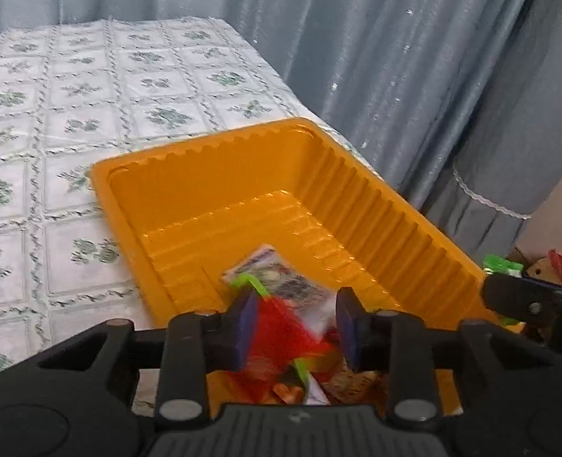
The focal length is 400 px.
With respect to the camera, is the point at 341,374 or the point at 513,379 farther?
the point at 341,374

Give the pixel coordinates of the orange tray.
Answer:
(395, 224)

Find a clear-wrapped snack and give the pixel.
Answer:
(280, 277)

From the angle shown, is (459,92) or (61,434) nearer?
(61,434)

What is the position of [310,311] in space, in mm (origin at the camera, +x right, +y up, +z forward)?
(19, -56, 265)

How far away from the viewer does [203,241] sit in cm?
33.1

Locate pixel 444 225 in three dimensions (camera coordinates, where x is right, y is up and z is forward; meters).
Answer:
(0.581, 0.006, 1.349)

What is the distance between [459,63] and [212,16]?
819 mm

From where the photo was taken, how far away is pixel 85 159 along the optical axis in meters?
0.362

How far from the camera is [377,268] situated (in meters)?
0.337

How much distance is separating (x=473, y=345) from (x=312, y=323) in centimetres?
18.1

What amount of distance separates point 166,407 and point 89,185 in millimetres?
327

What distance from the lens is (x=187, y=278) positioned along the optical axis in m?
0.302

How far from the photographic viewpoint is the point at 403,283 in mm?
320

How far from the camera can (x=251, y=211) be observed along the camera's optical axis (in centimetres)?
36.9

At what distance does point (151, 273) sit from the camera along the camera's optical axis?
0.733 feet

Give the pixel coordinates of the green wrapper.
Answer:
(502,264)

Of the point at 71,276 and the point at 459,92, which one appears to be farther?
the point at 459,92

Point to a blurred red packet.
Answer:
(280, 331)

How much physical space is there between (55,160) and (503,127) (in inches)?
45.94

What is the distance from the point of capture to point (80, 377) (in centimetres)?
6.8

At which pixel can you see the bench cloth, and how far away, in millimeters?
(14,116), 381 millimeters
